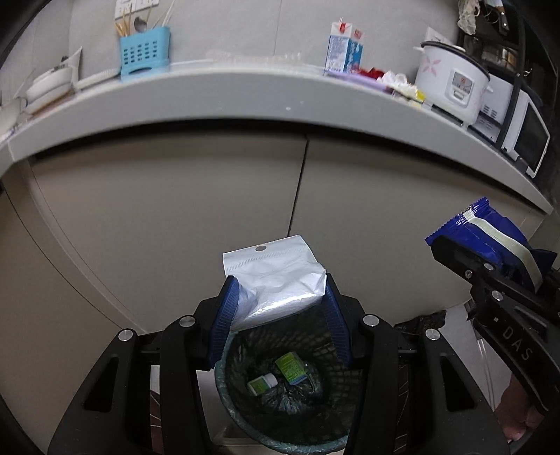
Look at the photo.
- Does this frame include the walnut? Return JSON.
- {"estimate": false}
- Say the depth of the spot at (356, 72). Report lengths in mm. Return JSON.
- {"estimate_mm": 285}
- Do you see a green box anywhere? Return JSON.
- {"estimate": true}
